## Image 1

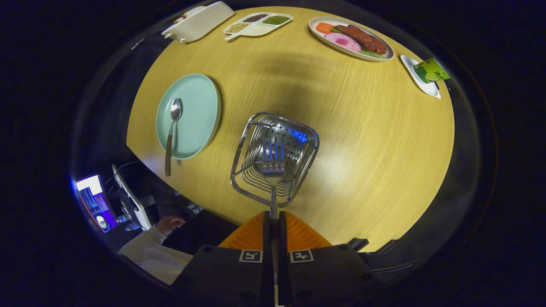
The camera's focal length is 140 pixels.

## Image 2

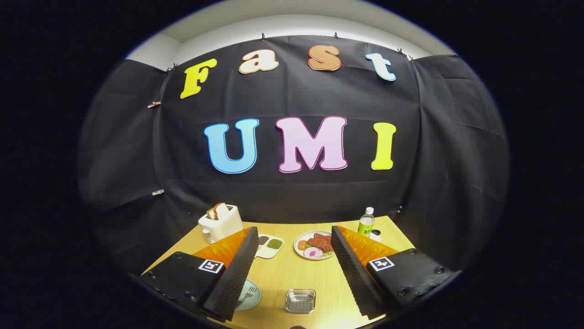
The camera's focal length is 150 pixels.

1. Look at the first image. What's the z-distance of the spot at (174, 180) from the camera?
310 millimetres
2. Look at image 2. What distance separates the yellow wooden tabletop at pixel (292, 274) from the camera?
415 millimetres
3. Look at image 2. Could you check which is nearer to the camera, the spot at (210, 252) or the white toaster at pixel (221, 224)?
The spot at (210, 252)
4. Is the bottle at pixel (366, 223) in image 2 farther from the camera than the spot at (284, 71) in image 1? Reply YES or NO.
YES
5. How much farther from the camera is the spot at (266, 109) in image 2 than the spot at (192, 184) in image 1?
416 millimetres
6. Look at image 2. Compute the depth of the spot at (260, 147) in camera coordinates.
759 millimetres
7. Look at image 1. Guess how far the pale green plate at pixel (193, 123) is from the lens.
249 millimetres
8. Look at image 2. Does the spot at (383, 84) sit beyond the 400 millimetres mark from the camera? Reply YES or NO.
YES
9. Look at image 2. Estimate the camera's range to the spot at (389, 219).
676 millimetres
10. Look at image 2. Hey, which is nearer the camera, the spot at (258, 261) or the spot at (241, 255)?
The spot at (241, 255)
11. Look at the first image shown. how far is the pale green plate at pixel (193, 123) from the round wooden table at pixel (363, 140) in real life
328 millimetres
